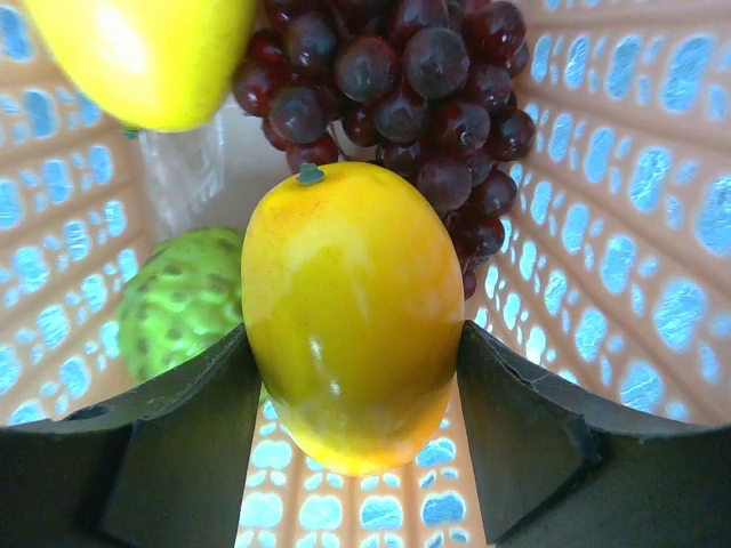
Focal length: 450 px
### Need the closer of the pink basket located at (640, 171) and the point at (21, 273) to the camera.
pink basket located at (640, 171)

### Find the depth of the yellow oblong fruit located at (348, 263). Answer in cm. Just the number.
11.4

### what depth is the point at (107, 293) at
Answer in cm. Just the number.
17.9

